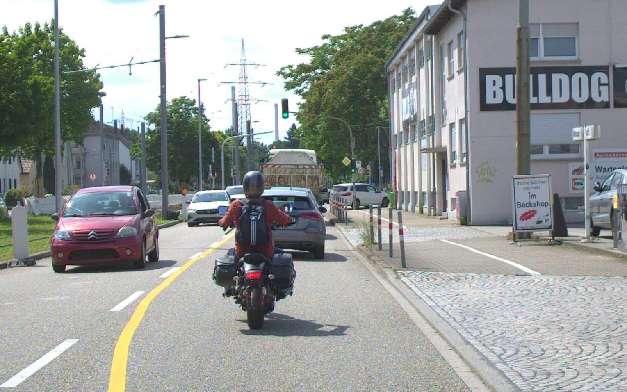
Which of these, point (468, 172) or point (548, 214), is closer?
point (548, 214)

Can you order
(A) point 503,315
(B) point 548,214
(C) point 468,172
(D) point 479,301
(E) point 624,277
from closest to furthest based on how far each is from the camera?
(A) point 503,315 → (D) point 479,301 → (E) point 624,277 → (B) point 548,214 → (C) point 468,172

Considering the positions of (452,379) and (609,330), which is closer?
(452,379)

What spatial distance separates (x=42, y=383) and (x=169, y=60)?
56666 millimetres

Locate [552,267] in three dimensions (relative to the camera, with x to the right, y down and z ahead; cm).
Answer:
(390, 116, 2287)

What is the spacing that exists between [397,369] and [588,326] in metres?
3.22

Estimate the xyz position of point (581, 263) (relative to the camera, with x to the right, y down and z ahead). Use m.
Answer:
(4.49, 1.12, 23.55)

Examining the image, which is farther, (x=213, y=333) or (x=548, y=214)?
(x=548, y=214)

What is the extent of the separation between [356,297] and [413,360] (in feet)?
21.2

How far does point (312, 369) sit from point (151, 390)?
1.68 m

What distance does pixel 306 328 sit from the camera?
14.7 metres

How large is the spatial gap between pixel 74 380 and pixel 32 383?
0.36m

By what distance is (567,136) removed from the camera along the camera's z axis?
1814 inches

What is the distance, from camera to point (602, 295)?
1780 centimetres

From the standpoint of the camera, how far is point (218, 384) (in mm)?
10706

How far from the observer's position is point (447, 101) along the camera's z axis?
55.9m

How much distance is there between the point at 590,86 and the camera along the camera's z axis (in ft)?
151

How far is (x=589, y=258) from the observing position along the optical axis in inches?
962

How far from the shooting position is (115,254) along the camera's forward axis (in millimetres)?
24954

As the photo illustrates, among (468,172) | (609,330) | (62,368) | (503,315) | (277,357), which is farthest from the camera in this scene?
(468,172)

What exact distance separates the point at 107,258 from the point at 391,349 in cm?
1307

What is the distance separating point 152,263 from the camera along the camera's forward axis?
26094mm

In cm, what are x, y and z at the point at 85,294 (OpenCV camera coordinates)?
(-313, 134, 1928)
